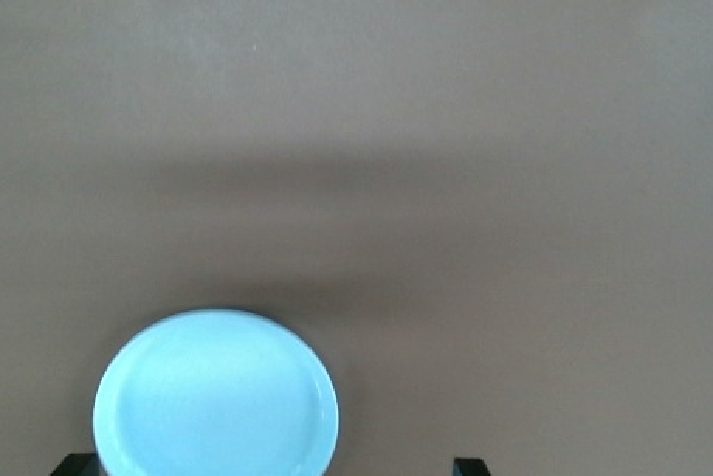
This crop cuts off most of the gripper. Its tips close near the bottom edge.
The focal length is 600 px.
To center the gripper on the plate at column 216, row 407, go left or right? left
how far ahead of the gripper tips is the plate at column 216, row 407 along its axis 0.299 meters more.
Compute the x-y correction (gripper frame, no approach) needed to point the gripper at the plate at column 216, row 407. Move the gripper 0.069 meters to the left and 0.095 meters down.
